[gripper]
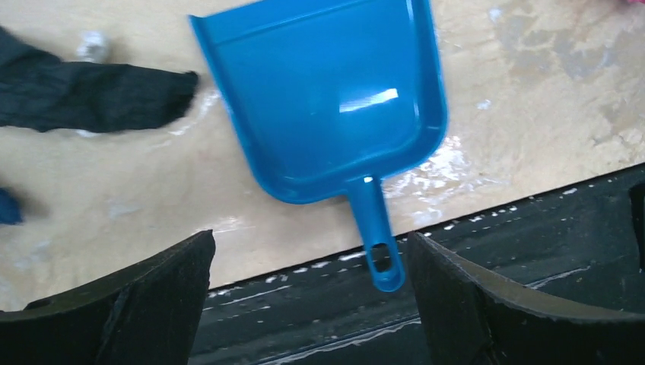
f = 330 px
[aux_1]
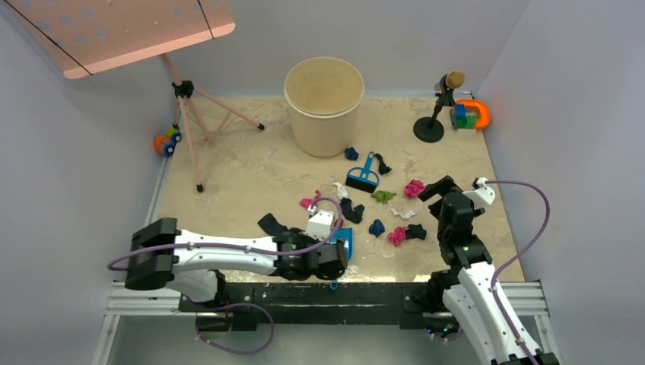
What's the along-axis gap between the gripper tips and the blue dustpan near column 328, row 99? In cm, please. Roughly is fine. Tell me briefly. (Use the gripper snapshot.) 9cm or so.
